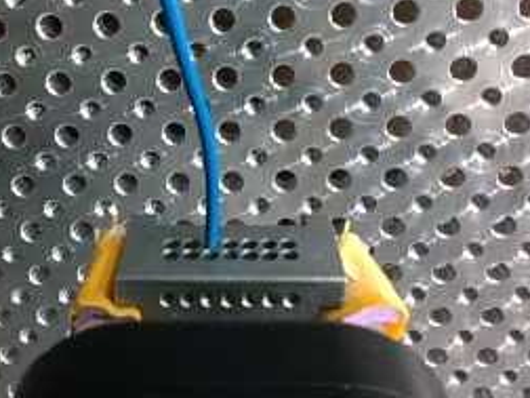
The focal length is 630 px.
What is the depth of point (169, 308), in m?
0.124
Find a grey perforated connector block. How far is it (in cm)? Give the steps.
Pixel: (270, 276)
Edge pixels: (118, 268), (341, 268)
Apparent size = 341 − 118 = 223 px
Real size ≈ 4.3 cm
Distance from the camera = focal length × real size / apparent size = 630 × 4.3 / 223 = 12.1 cm
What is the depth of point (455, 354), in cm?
26.0
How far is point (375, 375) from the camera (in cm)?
8.1
